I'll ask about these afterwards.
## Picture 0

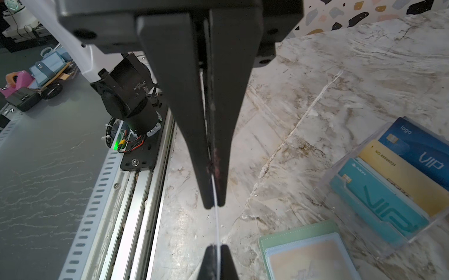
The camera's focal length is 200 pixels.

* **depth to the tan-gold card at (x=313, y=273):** 23.5 cm
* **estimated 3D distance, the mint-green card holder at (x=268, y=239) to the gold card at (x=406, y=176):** 17.9 cm
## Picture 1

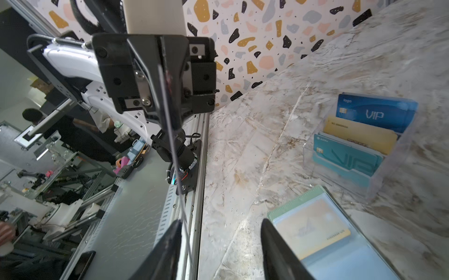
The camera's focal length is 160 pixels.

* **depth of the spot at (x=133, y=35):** 11.8 cm
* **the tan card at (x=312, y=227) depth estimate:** 23.0 cm
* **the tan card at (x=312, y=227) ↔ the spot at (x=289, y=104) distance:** 30.7 cm
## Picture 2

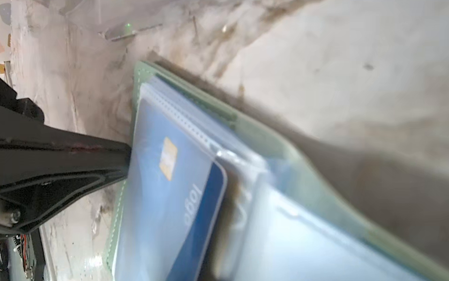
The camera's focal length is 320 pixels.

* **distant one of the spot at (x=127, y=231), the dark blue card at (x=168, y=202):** the spot at (x=127, y=231)
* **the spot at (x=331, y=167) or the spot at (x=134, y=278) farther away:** the spot at (x=134, y=278)
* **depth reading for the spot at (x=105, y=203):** 17.2 cm
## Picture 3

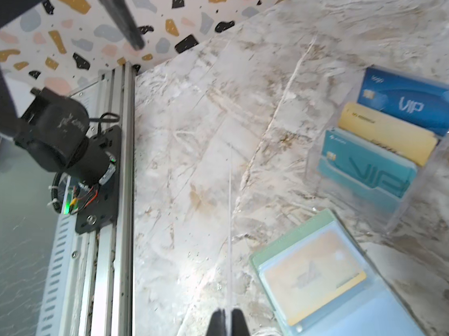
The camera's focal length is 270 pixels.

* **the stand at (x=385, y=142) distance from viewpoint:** 27.0 cm
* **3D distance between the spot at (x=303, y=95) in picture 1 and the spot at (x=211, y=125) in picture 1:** 32.6 cm
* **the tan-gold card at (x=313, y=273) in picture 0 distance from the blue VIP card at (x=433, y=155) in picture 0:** 19.0 cm
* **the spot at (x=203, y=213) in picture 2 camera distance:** 8.3 cm
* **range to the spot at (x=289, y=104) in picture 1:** 44.4 cm
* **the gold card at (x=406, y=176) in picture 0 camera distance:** 23.9 cm
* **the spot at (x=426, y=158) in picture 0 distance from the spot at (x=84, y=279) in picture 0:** 47.8 cm
